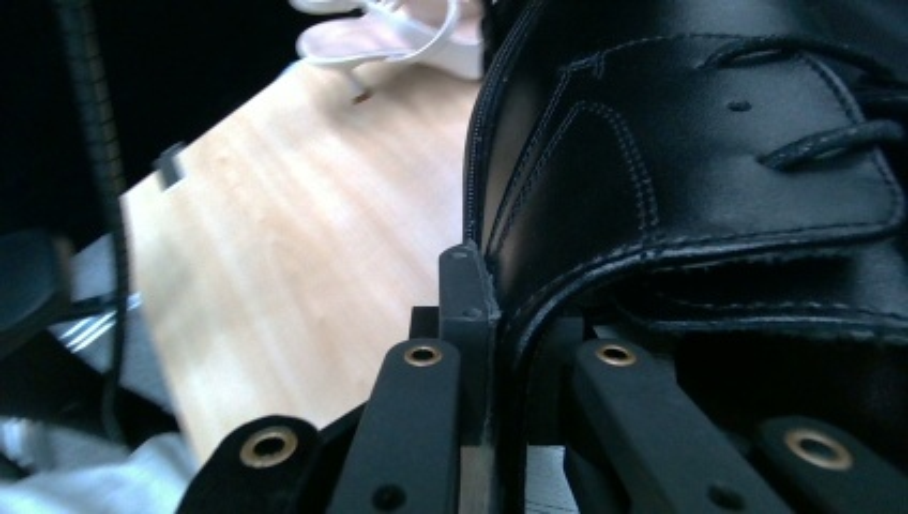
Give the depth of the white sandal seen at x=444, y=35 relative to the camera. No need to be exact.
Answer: Around 36 cm
